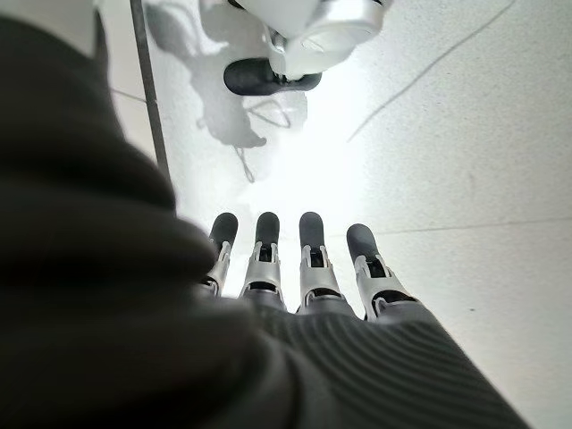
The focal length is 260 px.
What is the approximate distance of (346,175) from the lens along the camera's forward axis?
1.758ft

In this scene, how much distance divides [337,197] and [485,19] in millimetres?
398

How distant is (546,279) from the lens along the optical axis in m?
0.55

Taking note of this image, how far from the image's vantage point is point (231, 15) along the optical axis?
48.0 cm

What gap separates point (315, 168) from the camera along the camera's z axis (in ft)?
1.76

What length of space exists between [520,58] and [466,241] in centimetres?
34.9

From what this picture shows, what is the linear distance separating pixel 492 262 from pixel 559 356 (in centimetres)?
31.6

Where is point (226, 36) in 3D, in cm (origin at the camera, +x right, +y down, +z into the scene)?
(-6.7, -33.2, 48.9)

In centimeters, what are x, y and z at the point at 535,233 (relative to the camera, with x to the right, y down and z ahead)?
(55.4, 3.4, 53.3)

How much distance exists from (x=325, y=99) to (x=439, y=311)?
0.52 m

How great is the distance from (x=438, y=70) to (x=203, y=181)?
48.7cm

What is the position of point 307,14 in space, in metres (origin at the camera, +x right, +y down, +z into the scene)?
(0.036, -0.168, 0.221)

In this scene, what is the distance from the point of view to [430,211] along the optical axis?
1.772 ft

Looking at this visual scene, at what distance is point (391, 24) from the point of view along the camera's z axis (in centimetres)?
46.7

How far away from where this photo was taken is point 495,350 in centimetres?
60.4

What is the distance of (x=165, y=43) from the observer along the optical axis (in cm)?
49.7

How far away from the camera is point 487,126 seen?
494 millimetres

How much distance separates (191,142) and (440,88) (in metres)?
0.48
